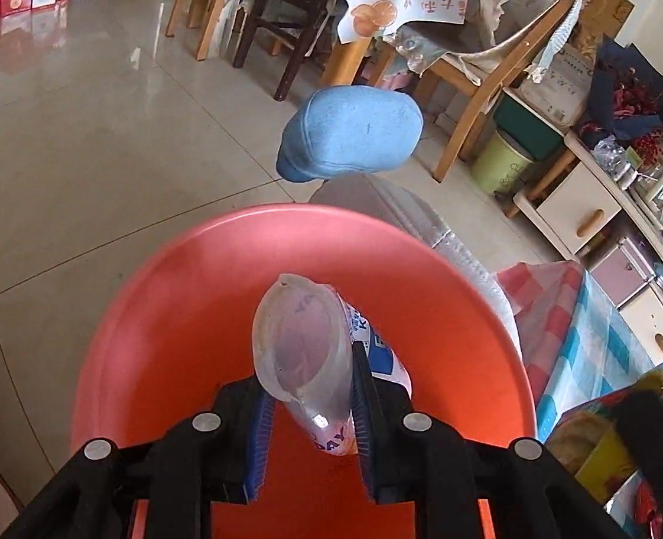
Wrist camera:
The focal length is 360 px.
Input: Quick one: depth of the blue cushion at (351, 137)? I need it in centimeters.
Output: 42.3 centimeters
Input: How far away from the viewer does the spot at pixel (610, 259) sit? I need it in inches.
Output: 42.4 inches
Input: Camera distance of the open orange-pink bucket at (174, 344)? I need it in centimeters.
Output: 16.1 centimeters
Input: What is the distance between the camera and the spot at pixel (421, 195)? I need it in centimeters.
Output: 122.9 centimeters
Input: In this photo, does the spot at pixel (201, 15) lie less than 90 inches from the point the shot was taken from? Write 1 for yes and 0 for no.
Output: 1
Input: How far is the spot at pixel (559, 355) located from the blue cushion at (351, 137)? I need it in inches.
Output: 13.2 inches
